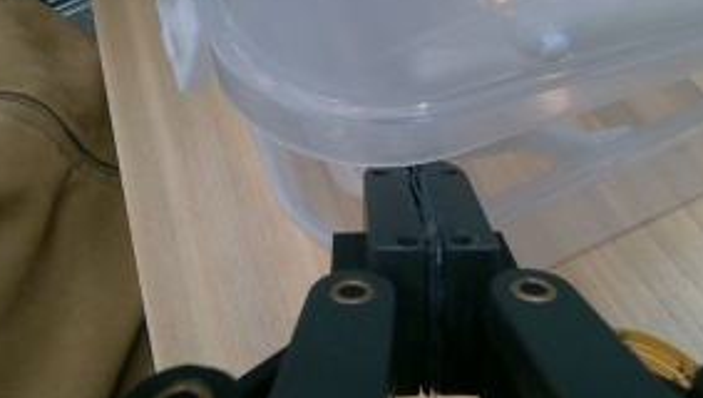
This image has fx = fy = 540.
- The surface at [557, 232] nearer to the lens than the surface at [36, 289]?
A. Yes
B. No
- A
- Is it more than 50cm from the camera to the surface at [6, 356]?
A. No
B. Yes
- A
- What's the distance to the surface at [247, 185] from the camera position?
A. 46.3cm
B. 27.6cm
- B
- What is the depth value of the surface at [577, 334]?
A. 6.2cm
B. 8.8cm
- A
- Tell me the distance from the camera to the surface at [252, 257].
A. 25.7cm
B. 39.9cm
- A
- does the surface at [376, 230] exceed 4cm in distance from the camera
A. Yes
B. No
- A
